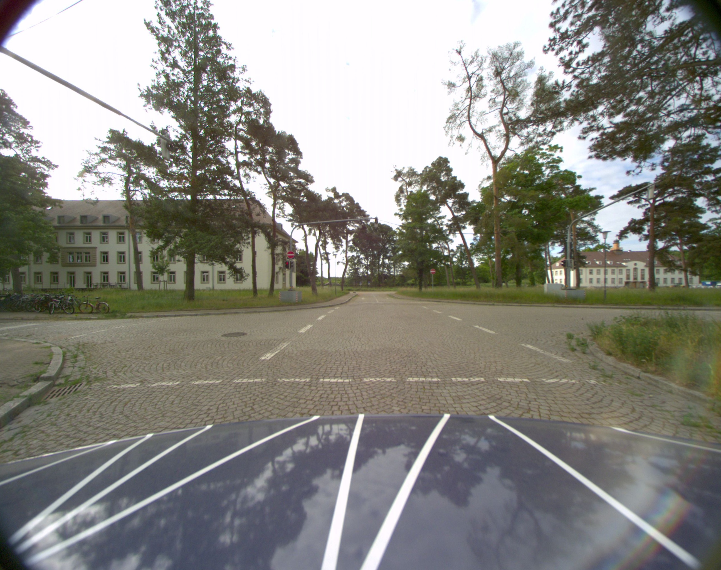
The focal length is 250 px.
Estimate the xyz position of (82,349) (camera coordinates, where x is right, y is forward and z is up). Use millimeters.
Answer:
(-7922, 7172, -1756)

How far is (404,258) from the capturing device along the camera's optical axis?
34.7m

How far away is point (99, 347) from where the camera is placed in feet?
24.3

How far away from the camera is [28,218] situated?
1719 cm

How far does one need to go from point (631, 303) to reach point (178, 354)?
87.6 ft

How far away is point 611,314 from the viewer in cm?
1461

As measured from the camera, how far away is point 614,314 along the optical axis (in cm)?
1438

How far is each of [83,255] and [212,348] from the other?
193ft

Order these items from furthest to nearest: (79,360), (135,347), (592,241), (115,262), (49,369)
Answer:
(592,241) > (115,262) > (135,347) > (79,360) > (49,369)

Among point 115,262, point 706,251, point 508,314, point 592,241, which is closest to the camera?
point 508,314

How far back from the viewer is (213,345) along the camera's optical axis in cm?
731

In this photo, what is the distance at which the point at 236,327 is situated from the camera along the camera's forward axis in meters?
10.1

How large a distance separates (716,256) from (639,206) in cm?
906

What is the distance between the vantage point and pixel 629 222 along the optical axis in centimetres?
2812

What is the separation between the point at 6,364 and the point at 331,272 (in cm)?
5062

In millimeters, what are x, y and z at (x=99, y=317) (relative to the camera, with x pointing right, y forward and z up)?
(-12947, 12494, -1473)

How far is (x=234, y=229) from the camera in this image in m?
21.5

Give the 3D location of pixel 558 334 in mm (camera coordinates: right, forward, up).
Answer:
(6693, 8596, -1583)

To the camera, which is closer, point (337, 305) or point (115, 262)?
point (337, 305)

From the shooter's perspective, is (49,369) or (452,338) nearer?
(49,369)

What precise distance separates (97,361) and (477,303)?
23.8 metres

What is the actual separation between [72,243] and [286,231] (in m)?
36.3
